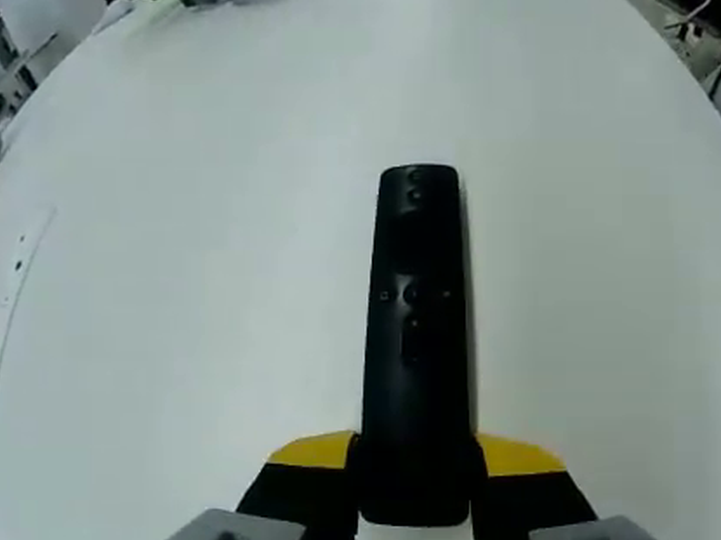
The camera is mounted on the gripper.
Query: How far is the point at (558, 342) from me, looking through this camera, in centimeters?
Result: approx. 13.0 cm
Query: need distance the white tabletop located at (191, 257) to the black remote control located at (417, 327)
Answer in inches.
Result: approx. 5.0 in
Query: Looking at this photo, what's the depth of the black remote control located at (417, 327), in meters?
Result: approx. 0.125 m
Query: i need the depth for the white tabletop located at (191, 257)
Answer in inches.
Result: approx. 7.2 in
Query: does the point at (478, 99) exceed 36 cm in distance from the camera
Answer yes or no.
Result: no
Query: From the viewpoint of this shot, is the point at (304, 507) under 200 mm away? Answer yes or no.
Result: yes
